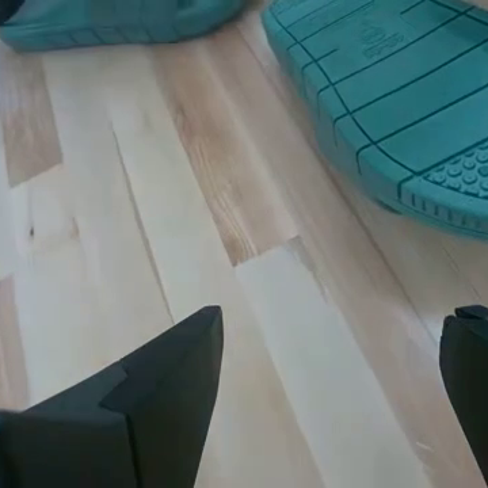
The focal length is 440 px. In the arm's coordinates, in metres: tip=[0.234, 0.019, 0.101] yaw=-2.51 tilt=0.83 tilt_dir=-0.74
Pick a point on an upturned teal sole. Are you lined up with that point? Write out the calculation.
Upturned teal sole: pixel (462, 114)
Spot straight below the gripper: (360, 388)
Offset right in the picture ≈ 0.054 m
Offset up in the picture ≈ 0.101 m
Picture right, in the arm's axes = (cos(yaw), sin(yaw)) = (cos(-2.51), sin(-2.51)) = (-0.807, -0.590)
Picture up, in the arm's axes = (-sin(yaw), cos(yaw)) = (0.590, -0.807)
Move = offset right × picture right + offset up × picture up = 0.054 × (-0.807, -0.590) + 0.101 × (0.590, -0.807) = (0.016, -0.113) m
Goal = tip + move = (0.234, 0.019) + (0.016, -0.113) = (0.250, -0.094) m
Length of the move = √(0.016² + (-0.113)²) = 0.114 m
Lined up (within 0.02 m)? 0.114 ≥ 0.02, so no
